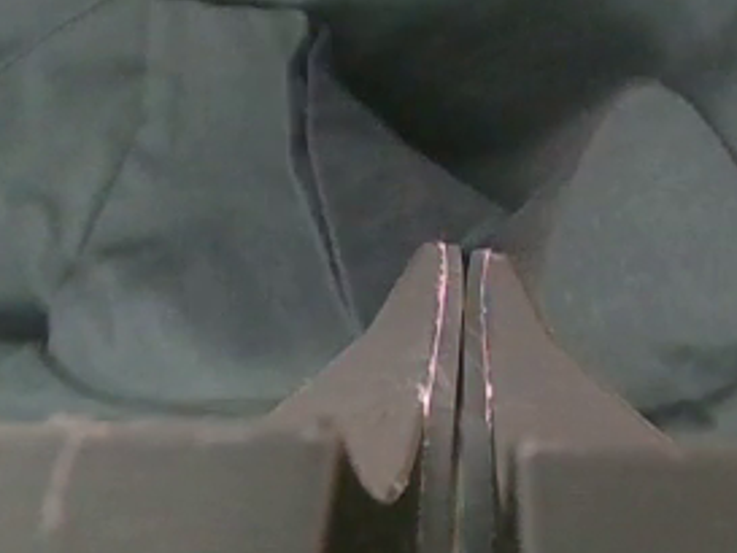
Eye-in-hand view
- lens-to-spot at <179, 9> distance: 287 mm
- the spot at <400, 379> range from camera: 95 mm
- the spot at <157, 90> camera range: 304 mm
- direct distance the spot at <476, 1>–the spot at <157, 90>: 98 mm
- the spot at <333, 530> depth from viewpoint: 42 mm
